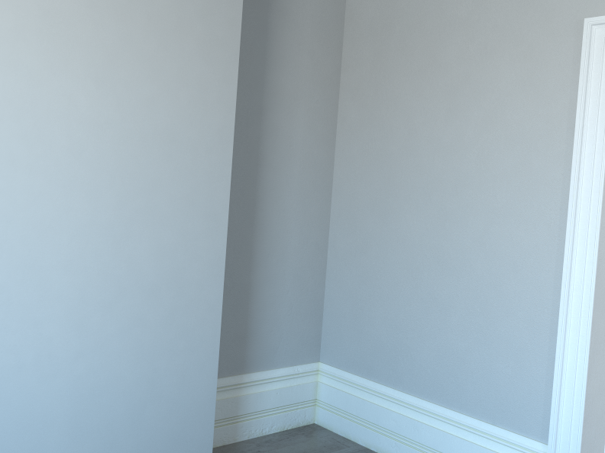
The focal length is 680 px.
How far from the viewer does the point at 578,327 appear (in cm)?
283

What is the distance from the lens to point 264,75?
143 inches

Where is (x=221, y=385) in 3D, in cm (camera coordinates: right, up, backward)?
(-42, -84, -362)

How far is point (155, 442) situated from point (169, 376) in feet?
0.98

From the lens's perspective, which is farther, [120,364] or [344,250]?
[344,250]

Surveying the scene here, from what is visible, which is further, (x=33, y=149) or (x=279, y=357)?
(x=279, y=357)

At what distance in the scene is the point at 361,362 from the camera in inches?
151

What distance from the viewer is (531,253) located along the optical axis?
3.02 metres

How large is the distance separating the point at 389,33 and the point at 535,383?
6.48ft

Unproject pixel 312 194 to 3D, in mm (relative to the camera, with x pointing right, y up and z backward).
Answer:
(61, 185, -3936)

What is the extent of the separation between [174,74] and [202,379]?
1417 mm

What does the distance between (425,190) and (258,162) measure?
0.90 metres

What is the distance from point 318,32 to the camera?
3.85 meters

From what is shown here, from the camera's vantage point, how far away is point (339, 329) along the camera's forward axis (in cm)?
397

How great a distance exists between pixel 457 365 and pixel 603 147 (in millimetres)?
1258

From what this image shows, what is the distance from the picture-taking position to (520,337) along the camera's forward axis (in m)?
3.06

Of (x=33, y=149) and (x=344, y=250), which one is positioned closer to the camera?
(x=33, y=149)

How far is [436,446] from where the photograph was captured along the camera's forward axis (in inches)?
132

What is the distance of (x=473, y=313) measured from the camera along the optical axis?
3253mm

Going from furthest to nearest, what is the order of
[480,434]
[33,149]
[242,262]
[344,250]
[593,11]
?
[344,250]
[242,262]
[480,434]
[593,11]
[33,149]

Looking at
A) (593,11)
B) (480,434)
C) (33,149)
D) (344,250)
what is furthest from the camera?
(344,250)

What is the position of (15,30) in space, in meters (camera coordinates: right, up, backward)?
(-1.07, 0.73, -2.55)

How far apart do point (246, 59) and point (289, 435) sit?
2.09 m
